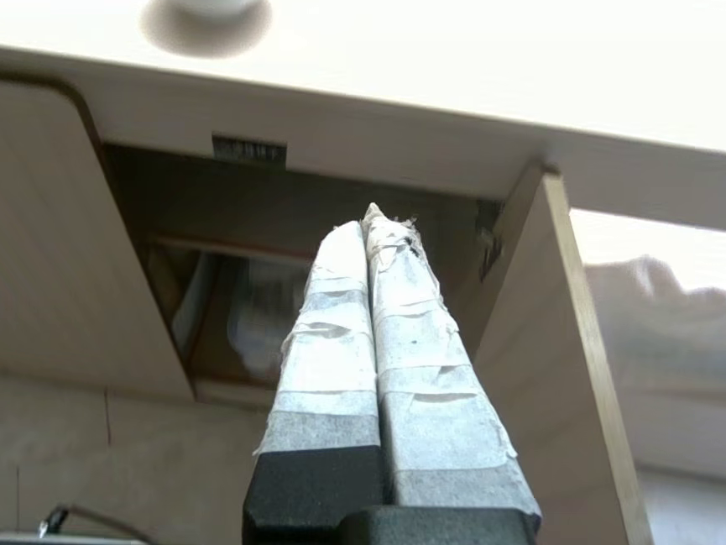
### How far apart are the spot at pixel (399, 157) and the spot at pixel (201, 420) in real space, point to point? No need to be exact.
91 centimeters

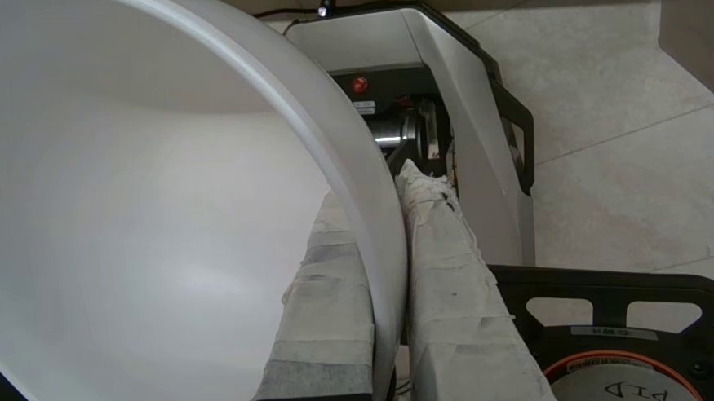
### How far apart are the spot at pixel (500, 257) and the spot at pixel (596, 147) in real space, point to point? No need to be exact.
34 centimeters

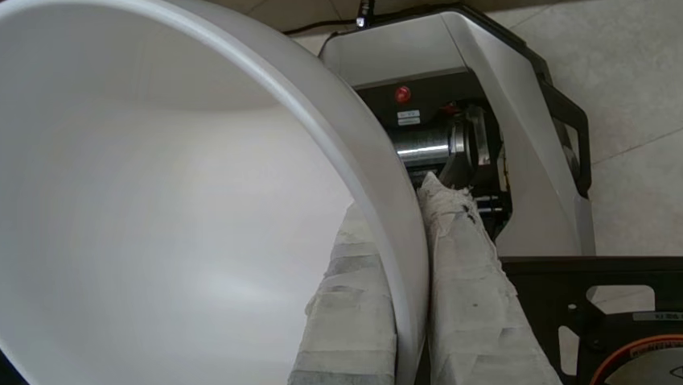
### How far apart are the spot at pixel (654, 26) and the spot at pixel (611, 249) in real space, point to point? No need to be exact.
49 centimeters

